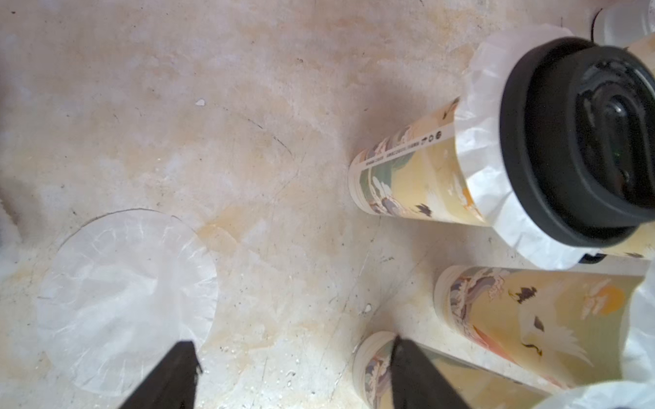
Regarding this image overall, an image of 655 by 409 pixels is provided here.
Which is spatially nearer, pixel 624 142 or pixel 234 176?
pixel 624 142

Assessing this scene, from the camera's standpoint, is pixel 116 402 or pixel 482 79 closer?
pixel 482 79

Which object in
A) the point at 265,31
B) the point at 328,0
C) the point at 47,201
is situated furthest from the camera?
the point at 328,0

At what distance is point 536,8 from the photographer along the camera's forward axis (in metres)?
0.432

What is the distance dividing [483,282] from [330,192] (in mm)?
143

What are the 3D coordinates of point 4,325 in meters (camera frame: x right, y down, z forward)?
(-0.211, 0.074, 0.200)

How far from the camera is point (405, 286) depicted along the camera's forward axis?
0.328m

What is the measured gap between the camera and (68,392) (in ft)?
0.702

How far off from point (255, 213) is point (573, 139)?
0.682 ft

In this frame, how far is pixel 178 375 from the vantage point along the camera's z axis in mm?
84

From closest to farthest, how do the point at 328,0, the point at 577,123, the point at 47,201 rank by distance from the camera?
the point at 577,123 → the point at 47,201 → the point at 328,0

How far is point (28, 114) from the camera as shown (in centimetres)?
20.5

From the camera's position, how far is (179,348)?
0.090m

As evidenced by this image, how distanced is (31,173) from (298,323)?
22.5 centimetres

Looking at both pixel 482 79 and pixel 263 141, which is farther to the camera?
pixel 263 141

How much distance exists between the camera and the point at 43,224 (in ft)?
0.686

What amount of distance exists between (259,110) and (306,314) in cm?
16.8

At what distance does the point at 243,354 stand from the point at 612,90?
0.875ft

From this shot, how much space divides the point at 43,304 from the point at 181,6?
9.18 inches

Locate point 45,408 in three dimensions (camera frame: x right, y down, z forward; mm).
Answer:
(-186, 124, 208)

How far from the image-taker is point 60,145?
214 mm

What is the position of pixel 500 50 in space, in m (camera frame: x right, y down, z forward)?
(0.078, -0.067, 0.155)

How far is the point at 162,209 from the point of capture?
0.792 feet
